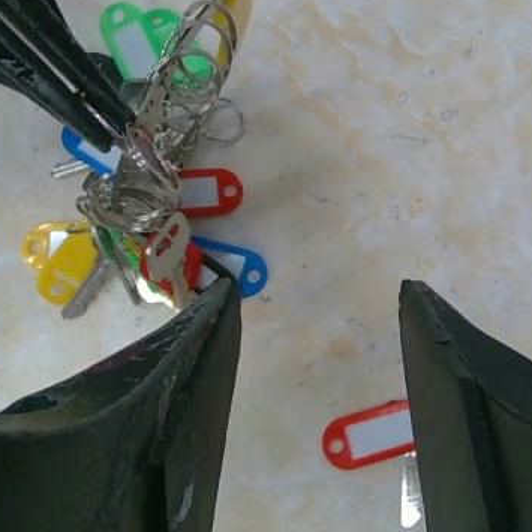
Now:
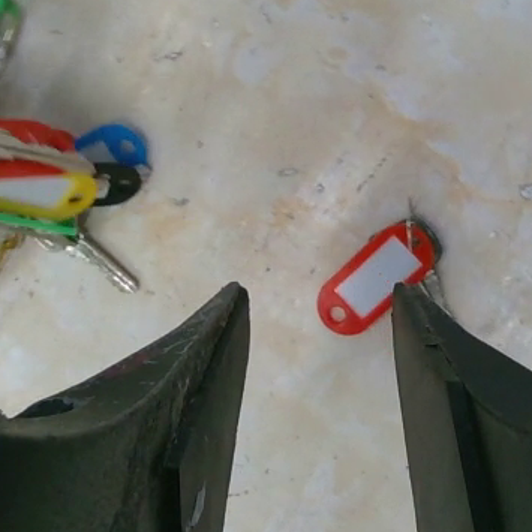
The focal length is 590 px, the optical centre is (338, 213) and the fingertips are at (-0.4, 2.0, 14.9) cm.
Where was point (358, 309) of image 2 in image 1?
[354, 451]
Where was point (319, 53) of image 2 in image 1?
[419, 257]
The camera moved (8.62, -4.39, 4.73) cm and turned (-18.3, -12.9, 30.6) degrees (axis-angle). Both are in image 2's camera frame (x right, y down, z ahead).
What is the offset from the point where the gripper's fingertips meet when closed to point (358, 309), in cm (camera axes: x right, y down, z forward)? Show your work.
Same point in image 1: (354, 451)
Lens distortion: small
Without the rotation = (354, 451) rotated by (18.3, 12.9, -30.6) degrees = (549, 190)
Disparity in x = 549 − 358 = 191 px
Pixels from centre = 549 − 338 = 211 px
Depth = (focal length × move right − pixels from centre × move ahead) ÷ disparity = (590 × 8.62 − 211 × 4.73) ÷ 191 = (5085.8 − 998.03) ÷ 191 = 4087.77 ÷ 191 = 21.4 cm
Right of the camera = (x − centre x) × depth ÷ focal length = (358 − 338) × 21.4 ÷ 590 = 0.7 cm
Down from the camera = (y − centre y) × depth ÷ focal length = (309 − 213) × 21.4 ÷ 590 = 3.5 cm
Offset = (right, down, depth) − fingertips = (0.7, 3.5, 21.4) − (-0.4, 2.0, 14.9) = (1.1, 1.5, 6.5) cm
If I closed now, would that point be between the fingertips? no
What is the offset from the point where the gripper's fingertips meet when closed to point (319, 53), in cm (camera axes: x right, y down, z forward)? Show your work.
Same point in image 1: (419, 257)
Lens distortion: small
Without the rotation = (419, 257) rotated by (18.3, 12.9, -30.6) degrees = (522, -20)
Disparity in x = 522 − 319 = 203 px
Pixels from centre = 522 − 338 = 184 px
Depth = (focal length × move right − pixels from centre × move ahead) ÷ disparity = (590 × 8.62 − 184 × 4.73) ÷ 203 = (5085.8 − 870.32) ÷ 203 = 4215.48 ÷ 203 = 20.8 cm
Right of the camera = (x − centre x) × depth ÷ focal length = (319 − 338) × 20.8 ÷ 590 = -0.7 cm
Down from the camera = (y − centre y) × depth ÷ focal length = (53 − 213) × 20.8 ÷ 590 = -5.6 cm
Offset = (right, down, depth) − fingertips = (-0.7, -5.6, 20.8) − (-0.4, 2.0, 14.9) = (-0.3, -7.6, 5.9) cm
If I closed now, would that point be between the fingertips? no
